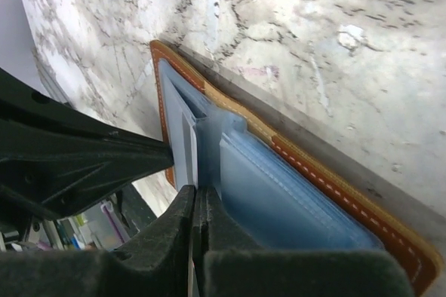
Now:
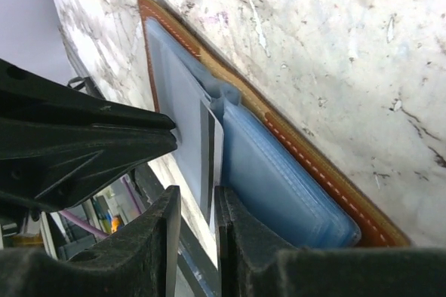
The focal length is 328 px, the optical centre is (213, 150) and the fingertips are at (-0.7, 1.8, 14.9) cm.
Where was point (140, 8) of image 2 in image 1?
[151, 50]
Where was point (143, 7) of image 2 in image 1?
[154, 50]
